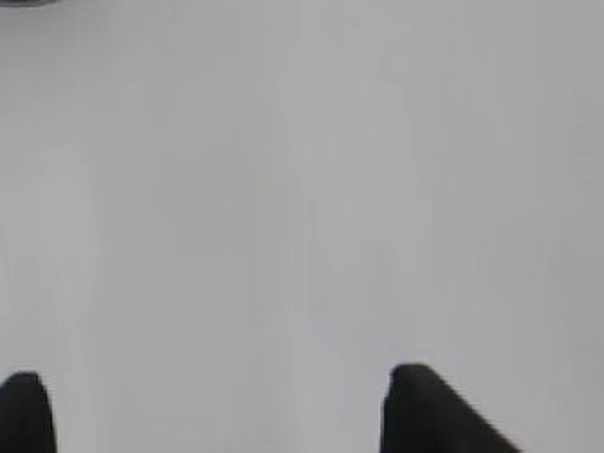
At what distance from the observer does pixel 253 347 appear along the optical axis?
1.062ft

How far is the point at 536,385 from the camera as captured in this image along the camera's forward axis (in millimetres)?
331

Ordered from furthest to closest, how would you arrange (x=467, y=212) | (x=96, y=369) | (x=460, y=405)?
(x=467, y=212) → (x=96, y=369) → (x=460, y=405)

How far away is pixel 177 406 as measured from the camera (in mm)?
305

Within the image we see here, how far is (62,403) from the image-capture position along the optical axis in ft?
0.985

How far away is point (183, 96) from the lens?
1.299ft

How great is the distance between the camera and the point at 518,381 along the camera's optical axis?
331mm

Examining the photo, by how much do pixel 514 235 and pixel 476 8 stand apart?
14.3 centimetres

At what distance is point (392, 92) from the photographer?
41.4 cm

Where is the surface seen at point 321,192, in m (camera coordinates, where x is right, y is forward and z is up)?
(0.008, 0.373, 0.014)

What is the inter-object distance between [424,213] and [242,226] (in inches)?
3.01

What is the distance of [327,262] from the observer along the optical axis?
352 millimetres

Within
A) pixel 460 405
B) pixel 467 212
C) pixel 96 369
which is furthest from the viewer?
pixel 467 212

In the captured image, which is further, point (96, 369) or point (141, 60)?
point (141, 60)

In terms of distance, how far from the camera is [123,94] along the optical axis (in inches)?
15.44

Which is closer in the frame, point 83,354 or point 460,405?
point 460,405

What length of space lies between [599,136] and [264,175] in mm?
155

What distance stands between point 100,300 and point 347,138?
0.439ft

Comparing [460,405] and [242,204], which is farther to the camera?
[242,204]

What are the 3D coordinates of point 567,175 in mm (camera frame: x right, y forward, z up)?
(114, 396, 22)

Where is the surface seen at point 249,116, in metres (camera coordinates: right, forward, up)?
(-0.023, 0.394, 0.049)

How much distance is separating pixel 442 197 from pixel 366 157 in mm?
37

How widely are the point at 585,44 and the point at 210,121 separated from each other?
7.62 inches
